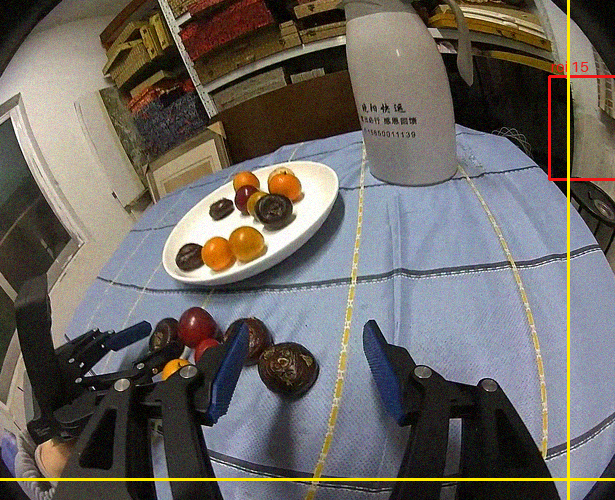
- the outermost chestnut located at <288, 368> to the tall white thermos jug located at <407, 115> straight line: 28.3 centimetres
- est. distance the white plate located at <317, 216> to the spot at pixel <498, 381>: 21.0 centimetres
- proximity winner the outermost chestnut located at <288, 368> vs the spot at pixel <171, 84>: the outermost chestnut located at <288, 368>
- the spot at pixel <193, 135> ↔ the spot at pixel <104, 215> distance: 71.0 centimetres
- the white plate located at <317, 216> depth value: 23.2 centimetres
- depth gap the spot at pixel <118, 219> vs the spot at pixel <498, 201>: 89.9 centimetres
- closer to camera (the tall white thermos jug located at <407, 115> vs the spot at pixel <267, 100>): the tall white thermos jug located at <407, 115>
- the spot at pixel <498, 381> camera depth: 10.3 centimetres
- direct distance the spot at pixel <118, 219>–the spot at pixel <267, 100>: 108.2 centimetres
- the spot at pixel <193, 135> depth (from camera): 117.6 centimetres
